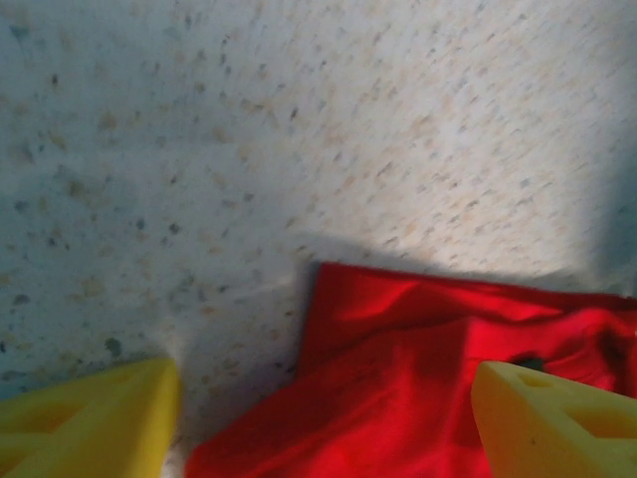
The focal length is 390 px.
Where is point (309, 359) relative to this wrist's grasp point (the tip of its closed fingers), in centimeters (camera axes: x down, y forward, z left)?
(0.1, 1.9, 0.4)

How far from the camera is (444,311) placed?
0.134 m

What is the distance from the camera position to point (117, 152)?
0.085 metres

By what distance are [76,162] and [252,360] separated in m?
0.064

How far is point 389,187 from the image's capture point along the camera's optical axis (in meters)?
0.128

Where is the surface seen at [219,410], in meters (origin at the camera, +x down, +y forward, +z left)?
(0.045, 0.100, 0.026)

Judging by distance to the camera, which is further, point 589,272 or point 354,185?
point 589,272

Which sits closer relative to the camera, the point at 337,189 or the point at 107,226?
the point at 107,226

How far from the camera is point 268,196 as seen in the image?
0.344 ft

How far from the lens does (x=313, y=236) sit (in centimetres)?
11.3

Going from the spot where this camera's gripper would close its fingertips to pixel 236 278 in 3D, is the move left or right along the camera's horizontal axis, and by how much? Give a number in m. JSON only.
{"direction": "left", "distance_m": 0.023}

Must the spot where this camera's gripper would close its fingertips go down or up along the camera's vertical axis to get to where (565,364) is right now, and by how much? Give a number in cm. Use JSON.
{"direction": "down", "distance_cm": 2.2}

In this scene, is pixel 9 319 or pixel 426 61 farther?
pixel 426 61

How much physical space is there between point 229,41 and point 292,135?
0.028 m

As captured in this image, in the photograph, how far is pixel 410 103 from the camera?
131 millimetres

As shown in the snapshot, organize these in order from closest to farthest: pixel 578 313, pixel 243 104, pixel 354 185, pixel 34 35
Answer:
pixel 34 35 → pixel 243 104 → pixel 354 185 → pixel 578 313

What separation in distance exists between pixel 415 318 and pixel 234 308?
0.198ft

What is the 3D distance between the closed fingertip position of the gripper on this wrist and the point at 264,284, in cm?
3.0

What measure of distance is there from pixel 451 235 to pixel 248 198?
0.082 meters

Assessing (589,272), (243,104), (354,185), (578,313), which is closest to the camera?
(243,104)

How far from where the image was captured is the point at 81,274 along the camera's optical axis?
8.2 centimetres

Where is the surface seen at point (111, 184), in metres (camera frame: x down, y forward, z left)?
(-0.012, 0.084, 0.045)

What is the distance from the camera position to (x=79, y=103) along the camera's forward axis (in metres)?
0.080

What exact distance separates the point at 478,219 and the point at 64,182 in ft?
0.455

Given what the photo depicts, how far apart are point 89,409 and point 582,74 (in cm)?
24.5

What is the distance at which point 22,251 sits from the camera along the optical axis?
0.076 metres

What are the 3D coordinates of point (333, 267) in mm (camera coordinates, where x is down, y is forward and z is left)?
(9, 114, -5)
